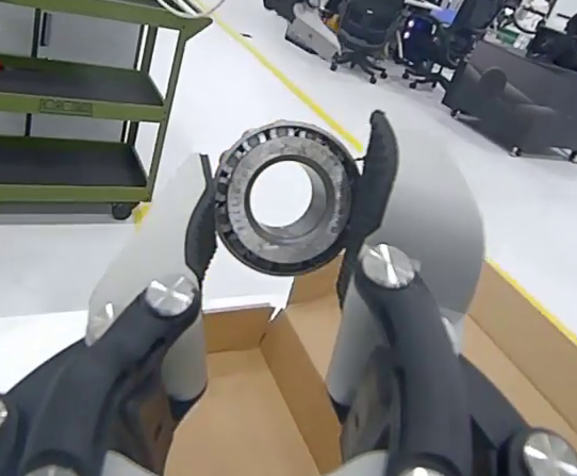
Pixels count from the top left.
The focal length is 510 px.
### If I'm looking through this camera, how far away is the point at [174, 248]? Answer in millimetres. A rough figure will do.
99 mm

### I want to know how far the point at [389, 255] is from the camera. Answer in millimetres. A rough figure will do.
90 mm

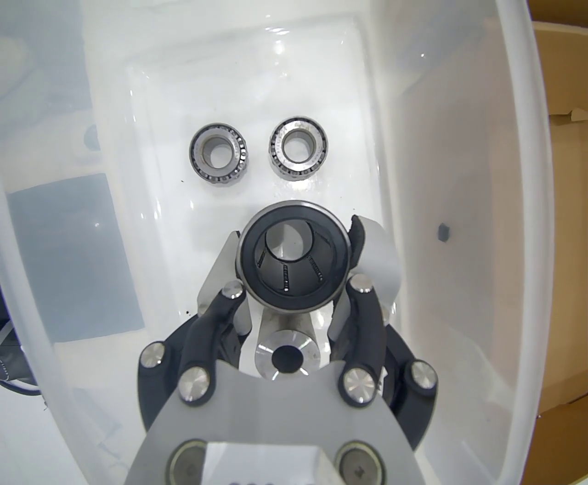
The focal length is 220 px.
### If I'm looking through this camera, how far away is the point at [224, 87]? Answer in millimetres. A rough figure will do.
149 mm

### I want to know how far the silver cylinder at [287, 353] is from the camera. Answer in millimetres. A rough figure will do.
122 mm

